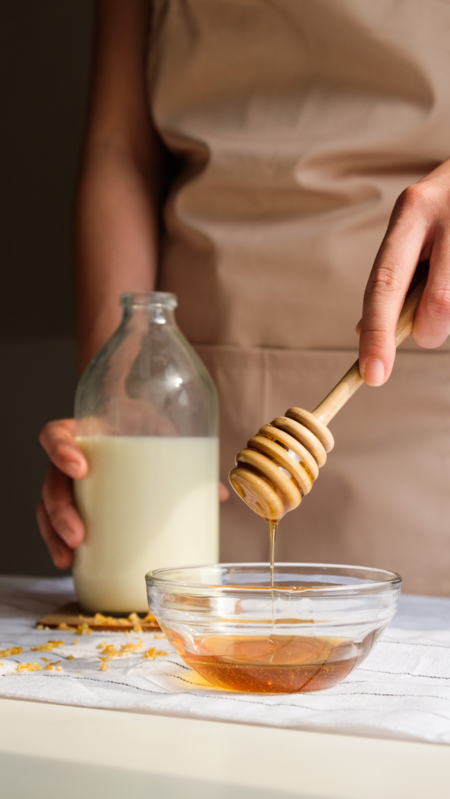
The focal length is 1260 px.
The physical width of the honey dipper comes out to 34 millimetres.
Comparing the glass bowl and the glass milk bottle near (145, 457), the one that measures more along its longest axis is the glass milk bottle.
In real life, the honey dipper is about 151 millimetres long.
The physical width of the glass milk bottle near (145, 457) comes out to 92 millimetres.
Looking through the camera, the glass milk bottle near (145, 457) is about 848 millimetres away.
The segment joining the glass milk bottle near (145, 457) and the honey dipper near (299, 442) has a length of 200 millimetres.
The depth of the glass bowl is 628 millimetres.
